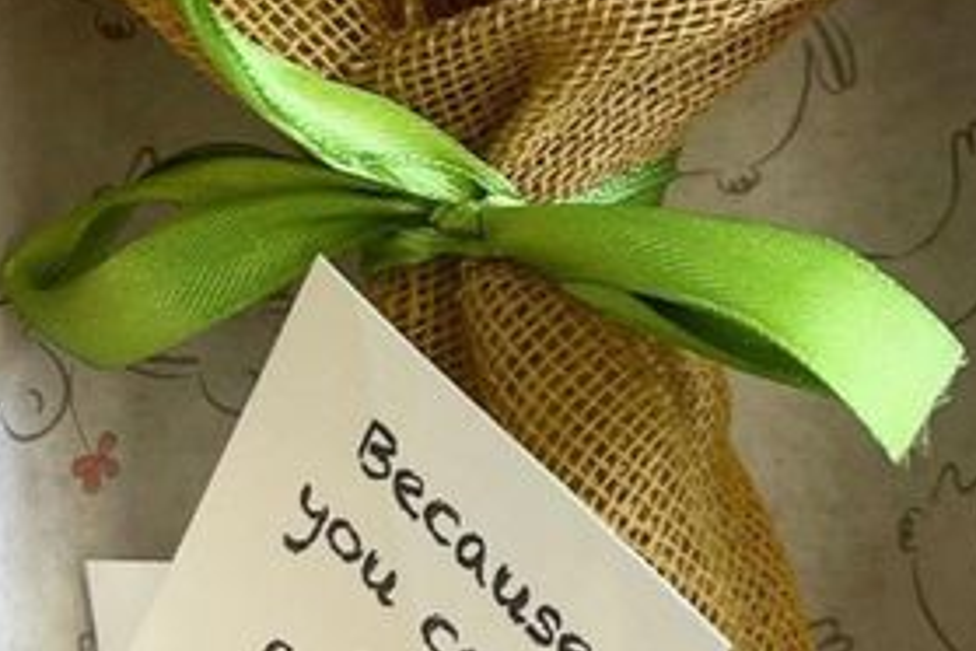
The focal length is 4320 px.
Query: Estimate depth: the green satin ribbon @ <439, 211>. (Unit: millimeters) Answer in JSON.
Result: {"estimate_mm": 414}
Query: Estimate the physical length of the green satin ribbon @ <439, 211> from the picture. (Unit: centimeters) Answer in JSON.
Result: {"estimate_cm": 8.6}
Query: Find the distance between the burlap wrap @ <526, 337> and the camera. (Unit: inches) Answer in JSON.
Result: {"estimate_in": 16.5}
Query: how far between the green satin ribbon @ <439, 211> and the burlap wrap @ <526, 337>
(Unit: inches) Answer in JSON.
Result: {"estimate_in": 0.6}
